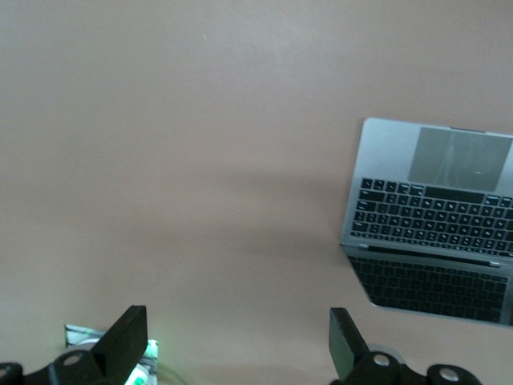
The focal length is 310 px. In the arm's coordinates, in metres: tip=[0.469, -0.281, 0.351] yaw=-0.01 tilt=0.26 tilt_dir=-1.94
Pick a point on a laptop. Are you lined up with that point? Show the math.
Laptop: at (426, 238)
Spot straight below the gripper: (272, 162)
Offset right in the image ≈ 0.255 m
Offset up in the image ≈ -0.126 m
Image right, in the arm's axes = (cos(yaw), sin(yaw)) = (cos(-0.01), sin(-0.01)) = (1.000, -0.010)
Image up, in the arm's axes = (-sin(yaw), cos(yaw)) = (0.010, 1.000)
Move = offset right × image right + offset up × image up = 0.255 × (1.000, -0.010) + (-0.126) × (0.010, 1.000) = (0.254, -0.129) m
Target = tip + move = (0.469, -0.281) + (0.254, -0.129) = (0.723, -0.410) m
Distance to move = √(0.254² + (-0.129)²) = 0.285 m
Lined up (within 0.02 m)? 0.285 ≥ 0.02, so no
